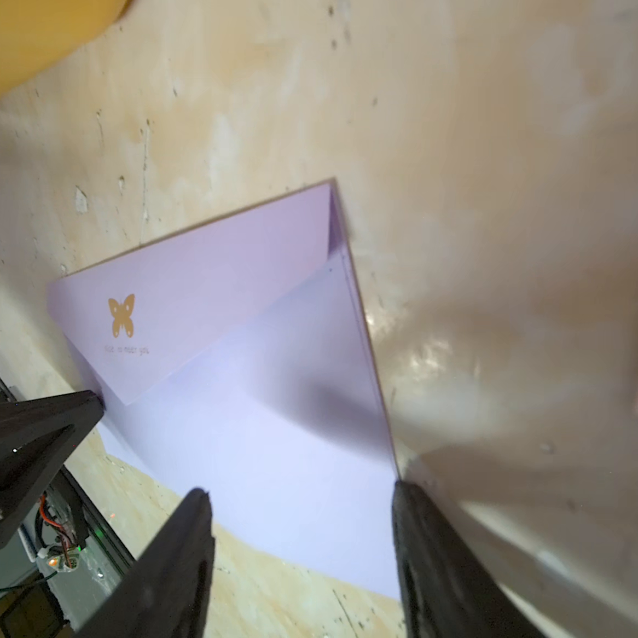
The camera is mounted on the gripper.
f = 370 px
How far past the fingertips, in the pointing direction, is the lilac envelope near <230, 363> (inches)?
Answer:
1.7 in
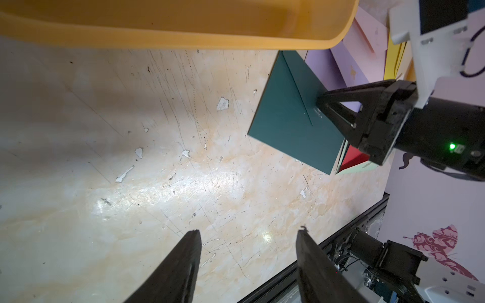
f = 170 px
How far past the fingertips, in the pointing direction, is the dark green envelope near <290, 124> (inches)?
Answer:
6.0 in
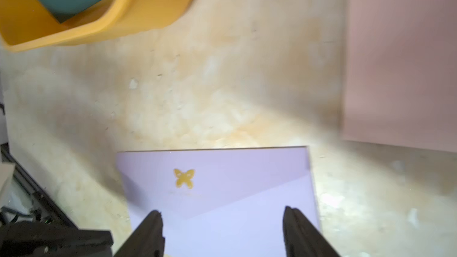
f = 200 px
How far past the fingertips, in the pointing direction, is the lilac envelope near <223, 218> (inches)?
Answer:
2.2 in
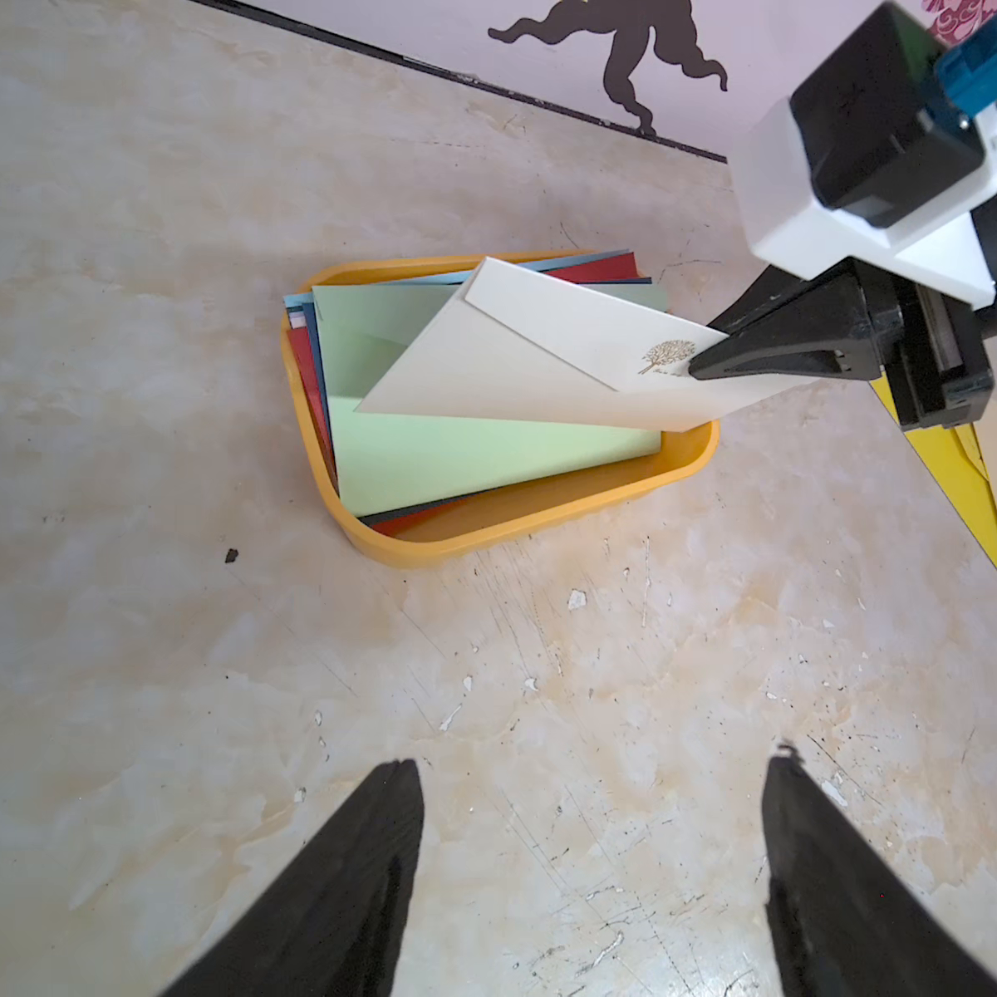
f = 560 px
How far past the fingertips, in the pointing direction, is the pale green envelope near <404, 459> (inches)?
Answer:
8.0 in
